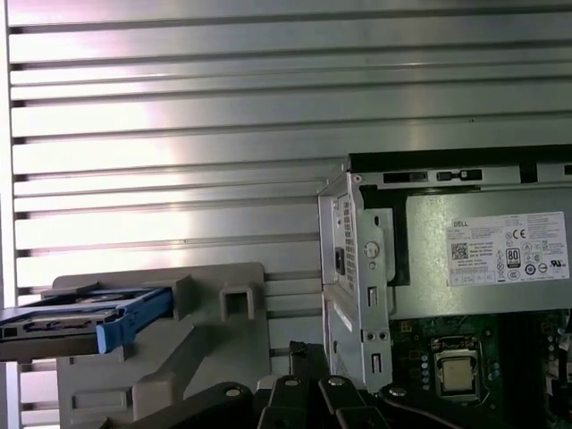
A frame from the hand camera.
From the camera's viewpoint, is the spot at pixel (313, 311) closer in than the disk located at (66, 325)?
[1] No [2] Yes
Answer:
1
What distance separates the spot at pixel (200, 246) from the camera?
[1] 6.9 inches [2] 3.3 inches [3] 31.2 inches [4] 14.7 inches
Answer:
4
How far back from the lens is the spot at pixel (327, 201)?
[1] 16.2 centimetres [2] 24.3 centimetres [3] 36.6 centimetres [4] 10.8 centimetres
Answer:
3
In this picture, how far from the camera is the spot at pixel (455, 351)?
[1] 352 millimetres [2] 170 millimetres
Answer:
1
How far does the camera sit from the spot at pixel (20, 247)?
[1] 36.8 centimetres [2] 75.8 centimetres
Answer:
1
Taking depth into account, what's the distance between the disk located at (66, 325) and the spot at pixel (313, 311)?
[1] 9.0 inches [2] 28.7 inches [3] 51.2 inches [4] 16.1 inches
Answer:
1
